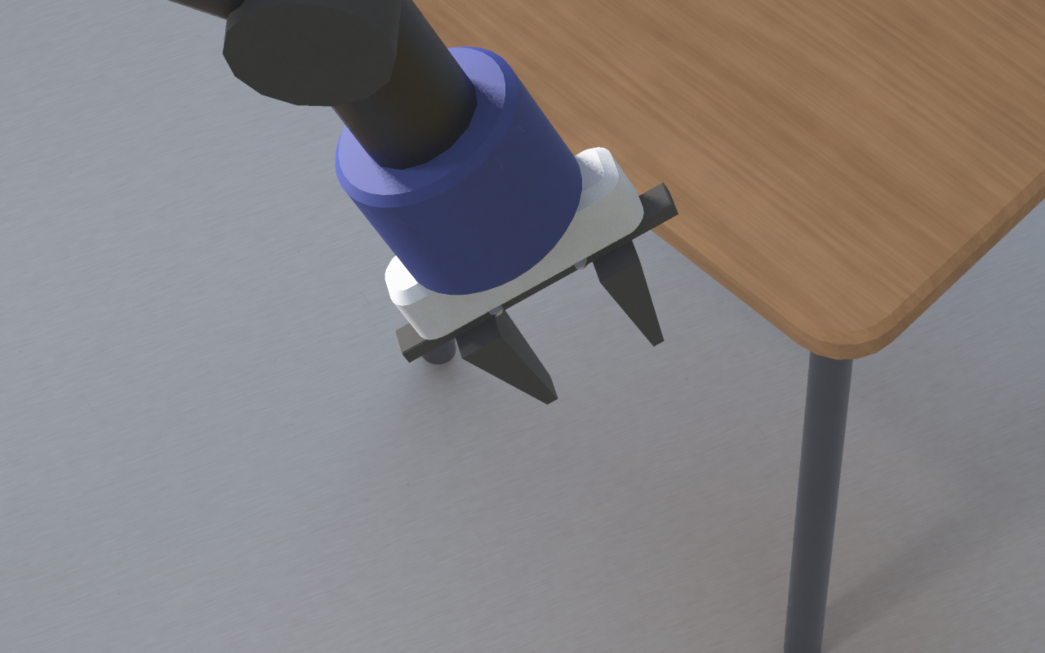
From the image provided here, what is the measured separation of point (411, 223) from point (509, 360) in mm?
92

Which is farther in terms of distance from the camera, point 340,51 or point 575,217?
point 575,217

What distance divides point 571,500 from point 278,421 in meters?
0.237

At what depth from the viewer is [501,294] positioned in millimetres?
1203

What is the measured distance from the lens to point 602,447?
105.66 inches

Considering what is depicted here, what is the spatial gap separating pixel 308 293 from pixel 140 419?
171mm

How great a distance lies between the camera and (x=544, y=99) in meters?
2.293

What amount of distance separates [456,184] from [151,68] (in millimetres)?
1779

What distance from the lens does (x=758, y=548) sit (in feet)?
8.641

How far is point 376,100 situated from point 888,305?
1114mm

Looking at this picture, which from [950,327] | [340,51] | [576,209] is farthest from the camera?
[950,327]

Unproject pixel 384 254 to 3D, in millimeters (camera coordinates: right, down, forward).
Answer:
(-109, -58, 2783)

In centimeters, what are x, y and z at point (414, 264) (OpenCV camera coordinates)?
(-3.6, -2.1, 117.4)

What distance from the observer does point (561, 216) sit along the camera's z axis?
3.836ft

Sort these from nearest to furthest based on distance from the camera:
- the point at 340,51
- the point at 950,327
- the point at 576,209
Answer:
1. the point at 340,51
2. the point at 576,209
3. the point at 950,327

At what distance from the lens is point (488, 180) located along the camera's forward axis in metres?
1.142

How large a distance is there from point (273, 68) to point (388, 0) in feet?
0.142

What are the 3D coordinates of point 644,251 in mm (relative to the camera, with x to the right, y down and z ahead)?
(97, -59, 2779)

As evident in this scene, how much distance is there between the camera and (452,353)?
8.941 feet

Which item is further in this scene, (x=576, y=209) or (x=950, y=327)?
(x=950, y=327)

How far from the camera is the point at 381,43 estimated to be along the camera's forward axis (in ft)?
3.579

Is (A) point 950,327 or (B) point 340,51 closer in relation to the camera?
(B) point 340,51

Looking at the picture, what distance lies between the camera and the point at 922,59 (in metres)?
2.304
